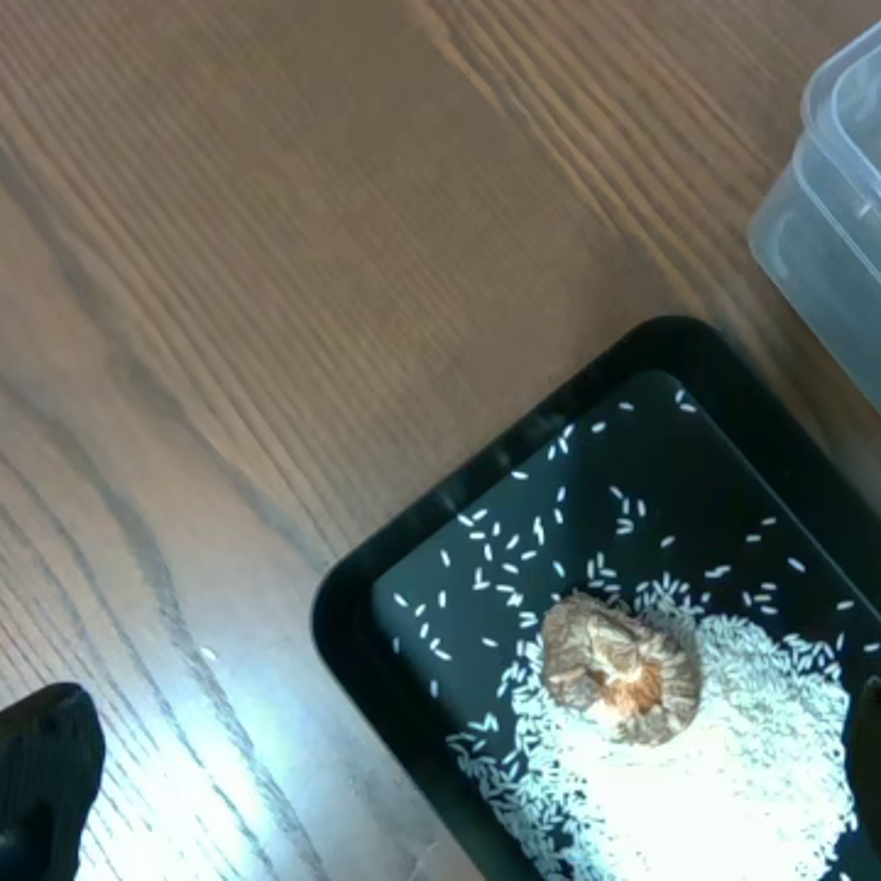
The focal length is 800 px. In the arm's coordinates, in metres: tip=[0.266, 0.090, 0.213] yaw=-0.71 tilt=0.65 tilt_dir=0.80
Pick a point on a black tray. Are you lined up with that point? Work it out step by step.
Black tray: at (701, 441)
Going straight down, the gripper lands at: (446, 633)
Offset right in the picture: about 0.103 m
Offset up in the picture: about 0.078 m
Picture right, in the arm's axes = (cos(yaw), sin(yaw)) = (cos(-0.71), sin(-0.71)) = (0.758, -0.652)
Picture up, in the arm's axes = (-sin(yaw), cos(yaw)) = (0.652, 0.758)
Move = offset right * picture right + offset up * picture up = 0.103 * (0.758, -0.652) + 0.078 * (0.652, 0.758) = (0.129, -0.008) m
New position = tip + move = (0.266, 0.090) + (0.129, -0.008) = (0.395, 0.082) m
Distance to move = sqrt(0.129^2 + (-0.008)^2) = 0.129 m
Lined up (within 0.02 m)? 0.129 >= 0.02, so no
